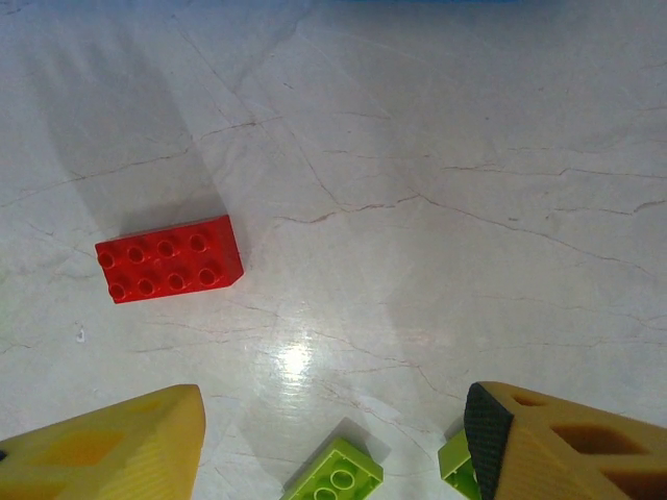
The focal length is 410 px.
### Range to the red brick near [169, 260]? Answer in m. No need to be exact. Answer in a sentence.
The estimated depth of the red brick near [169, 260] from the camera is 0.19 m.

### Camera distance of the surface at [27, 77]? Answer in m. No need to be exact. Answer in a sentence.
The surface at [27, 77] has a depth from the camera of 0.20 m.

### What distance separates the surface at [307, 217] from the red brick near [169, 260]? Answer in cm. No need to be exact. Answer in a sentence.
The distance from the surface at [307, 217] to the red brick near [169, 260] is 7 cm.

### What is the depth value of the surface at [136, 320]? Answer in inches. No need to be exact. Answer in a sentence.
The depth of the surface at [136, 320] is 9 in.

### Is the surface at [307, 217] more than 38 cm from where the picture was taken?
no

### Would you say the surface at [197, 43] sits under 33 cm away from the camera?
yes

